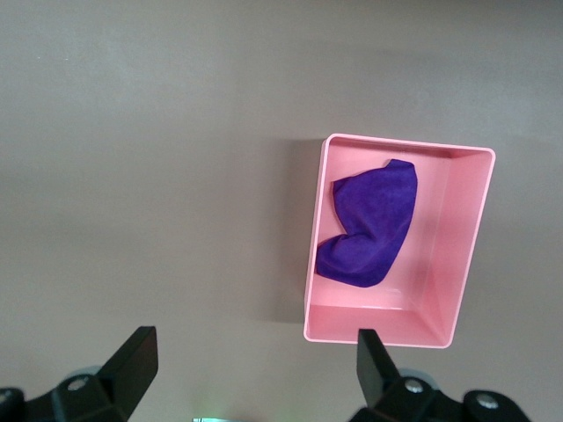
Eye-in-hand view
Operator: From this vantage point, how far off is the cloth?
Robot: Around 54.5 cm.
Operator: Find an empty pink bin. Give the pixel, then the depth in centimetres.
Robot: I can't spot any empty pink bin.
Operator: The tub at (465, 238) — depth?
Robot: Around 51.8 cm.
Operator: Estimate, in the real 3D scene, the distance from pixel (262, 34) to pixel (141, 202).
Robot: Around 33.3 cm.
